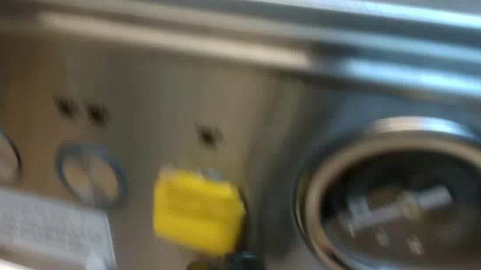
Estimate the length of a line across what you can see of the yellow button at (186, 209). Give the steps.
Physical span ≈ 2.3 cm
Endpoints: (153, 198), (242, 227)
Apparent span = √((242 − 153)² + (227 − 198)²) = 94 px
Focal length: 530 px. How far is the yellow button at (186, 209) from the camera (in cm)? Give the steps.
Depth = focal length × physical span ÷ apparent span = 530 × 2.3 ÷ 94 = 13.0 cm
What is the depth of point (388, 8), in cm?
9.5
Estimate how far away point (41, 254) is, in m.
0.162
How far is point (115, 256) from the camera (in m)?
0.152
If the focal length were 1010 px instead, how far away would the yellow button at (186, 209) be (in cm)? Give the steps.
Depth = focal length × physical span ÷ apparent span = 1010 × 2.3 ÷ 94 = 24.7 cm
